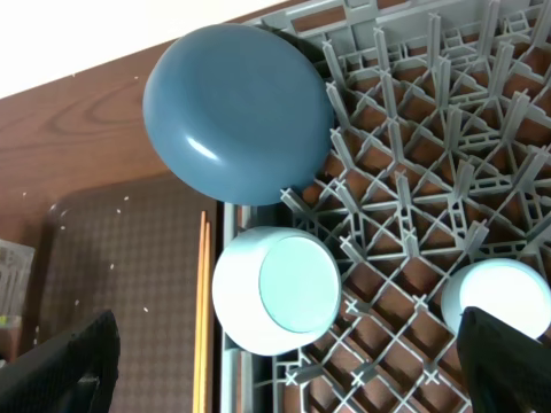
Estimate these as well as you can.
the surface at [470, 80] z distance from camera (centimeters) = 38.9
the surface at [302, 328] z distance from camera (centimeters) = 30.5
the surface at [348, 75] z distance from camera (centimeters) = 45.0
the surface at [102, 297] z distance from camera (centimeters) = 49.9
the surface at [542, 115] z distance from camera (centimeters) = 35.2
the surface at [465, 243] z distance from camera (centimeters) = 33.6
